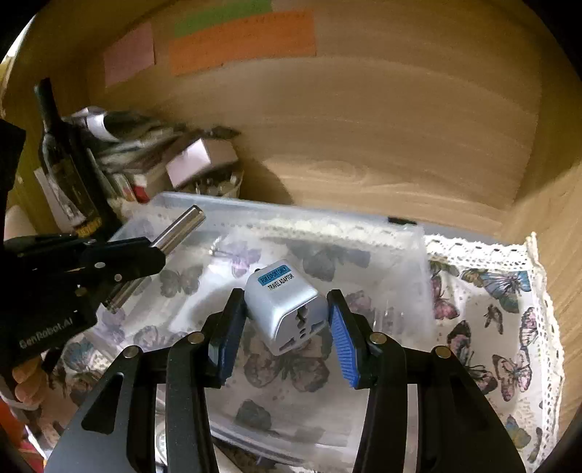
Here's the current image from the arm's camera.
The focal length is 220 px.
How far does the point at (154, 224) lie from the point of view of this shot (centimetres)? Roughly is fine. Format: JSON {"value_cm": 26}
Depth order question: does the point at (334, 227) come after the point at (146, 312) going away from the camera? Format: JSON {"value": true}
What is the distance between the camera and the point at (290, 430) (centimetres)? Roughly is fine. Format: JSON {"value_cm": 11}
checking depth order, the point at (394, 163) or the point at (452, 348) nearer the camera? Format: JSON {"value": "point at (452, 348)"}
